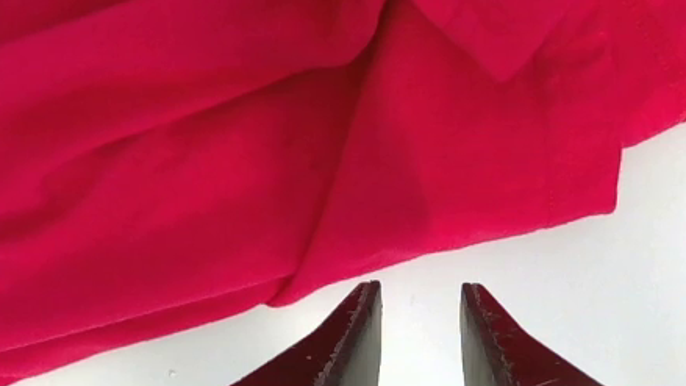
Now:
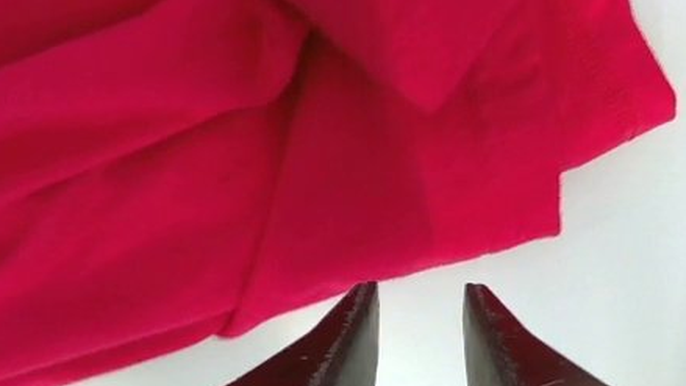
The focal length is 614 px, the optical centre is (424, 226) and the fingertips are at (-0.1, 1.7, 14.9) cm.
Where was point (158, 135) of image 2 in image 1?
[229, 94]
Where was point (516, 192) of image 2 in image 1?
[578, 166]
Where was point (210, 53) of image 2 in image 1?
[286, 13]
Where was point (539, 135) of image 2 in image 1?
[604, 110]
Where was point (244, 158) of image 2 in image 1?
[312, 122]
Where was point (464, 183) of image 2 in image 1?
[527, 155]
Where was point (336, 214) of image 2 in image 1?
[400, 182]
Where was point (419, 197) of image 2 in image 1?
[482, 168]
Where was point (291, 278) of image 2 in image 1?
[351, 245]
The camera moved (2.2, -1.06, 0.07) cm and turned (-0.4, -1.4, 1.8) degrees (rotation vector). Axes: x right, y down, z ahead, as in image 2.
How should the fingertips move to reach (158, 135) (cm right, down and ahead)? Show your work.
Same point in image 1: (229, 94)
Lens distortion: small
Corrected for the turn = (229, 94) rotated by (0.4, 1.4, -1.8) degrees = (241, 96)
Shift in x = 241 - 158 = 83 px
Pixels from centre = 241 - 424 = -183 px
Depth = (focal length * move right - pixels from centre * move ahead) / shift = (614 * 2.2 - (-183) * 0.07) / 83 = (1350.8 - (-12.81)) / 83 = 1363.61 / 83 = 16.4 cm
Right of the camera = (x - centre x) * depth / focal length = (158 - 424) * 16.4 / 614 = -7.1 cm
Down from the camera = (y - centre y) * depth / focal length = (135 - 226) * 16.4 / 614 = -2.4 cm
Offset = (right, down, depth) - fingertips = (-7.1, -2.4, 16.4) - (-0.1, 1.7, 14.9) = (-7.0, -4.1, 1.5) cm
Is that point where the fingertips would close? no
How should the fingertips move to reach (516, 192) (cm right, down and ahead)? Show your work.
Same point in image 1: (578, 166)
Lens distortion: small
Corrected for the turn = (578, 166) rotated by (0.4, 1.4, -1.8) degrees = (592, 156)
Shift in x = 592 - 516 = 76 px
Pixels from centre = 592 - 424 = 168 px
Depth = (focal length * move right - pixels from centre * move ahead) / shift = (614 * 2.2 - 168 * 0.07) / 76 = (1350.8 - 11.76) / 76 = 1339.04 / 76 = 17.6 cm
Right of the camera = (x - centre x) * depth / focal length = (516 - 424) * 17.6 / 614 = 2.6 cm
Down from the camera = (y - centre y) * depth / focal length = (192 - 226) * 17.6 / 614 = -1.0 cm
Offset = (right, down, depth) - fingertips = (2.6, -1.0, 17.6) - (-0.1, 1.7, 14.9) = (2.7, -2.7, 2.7) cm
Is that point where the fingertips would close? no
